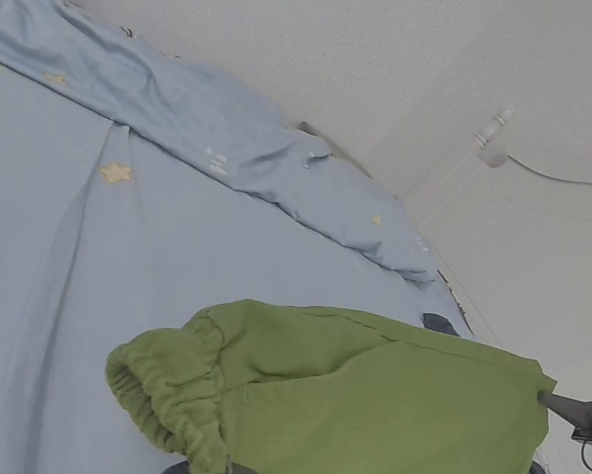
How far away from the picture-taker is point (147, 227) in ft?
0.946

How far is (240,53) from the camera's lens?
53.81 inches

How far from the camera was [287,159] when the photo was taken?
0.590 meters

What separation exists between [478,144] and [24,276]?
1439 millimetres

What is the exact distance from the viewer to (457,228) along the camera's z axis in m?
1.229

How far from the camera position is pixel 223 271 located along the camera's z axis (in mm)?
323

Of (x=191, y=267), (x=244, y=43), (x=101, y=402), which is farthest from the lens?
(x=244, y=43)

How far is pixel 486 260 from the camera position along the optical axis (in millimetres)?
1104

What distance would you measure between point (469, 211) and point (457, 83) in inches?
27.40

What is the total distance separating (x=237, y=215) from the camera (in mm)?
436

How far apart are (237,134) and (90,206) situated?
30.4 centimetres

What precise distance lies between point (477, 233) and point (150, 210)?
3.683 ft

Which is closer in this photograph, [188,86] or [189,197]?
[189,197]

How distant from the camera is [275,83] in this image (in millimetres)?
1482

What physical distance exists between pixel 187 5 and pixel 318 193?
106.9 centimetres

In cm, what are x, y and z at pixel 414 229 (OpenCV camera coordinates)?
(30.0, -2.2, 92.0)

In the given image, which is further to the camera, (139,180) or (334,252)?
(334,252)

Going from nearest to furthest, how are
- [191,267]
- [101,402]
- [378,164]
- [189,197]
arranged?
[101,402], [191,267], [189,197], [378,164]

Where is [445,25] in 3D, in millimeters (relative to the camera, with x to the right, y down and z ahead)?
(713, -962, 1536)

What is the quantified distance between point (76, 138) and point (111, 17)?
1.177m

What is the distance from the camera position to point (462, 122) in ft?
4.739

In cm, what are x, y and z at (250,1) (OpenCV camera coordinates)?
(-13.5, -90.8, 125.9)

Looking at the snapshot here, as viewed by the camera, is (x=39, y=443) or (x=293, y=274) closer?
(x=39, y=443)
